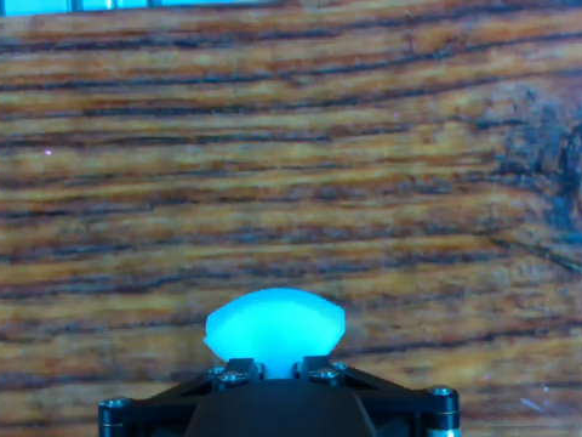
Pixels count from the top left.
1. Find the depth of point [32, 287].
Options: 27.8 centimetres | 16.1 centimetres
27.8 centimetres
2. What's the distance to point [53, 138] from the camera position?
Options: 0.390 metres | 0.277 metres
0.277 metres
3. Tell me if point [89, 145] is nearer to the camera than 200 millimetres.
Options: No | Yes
No
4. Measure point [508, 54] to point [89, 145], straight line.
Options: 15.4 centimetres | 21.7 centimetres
21.7 centimetres
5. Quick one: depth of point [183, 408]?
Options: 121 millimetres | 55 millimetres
121 millimetres
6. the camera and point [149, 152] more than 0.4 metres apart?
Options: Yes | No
No
